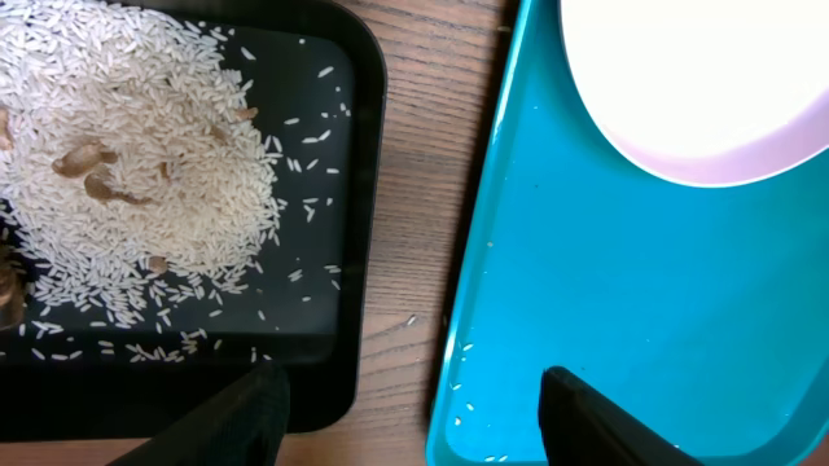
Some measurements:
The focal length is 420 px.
Next target the black tray located at (84, 399): what gripper-frame move gets the fingertips there in inches? Positive means right and up and forward.
[-6.3, -3.4, 2.9]

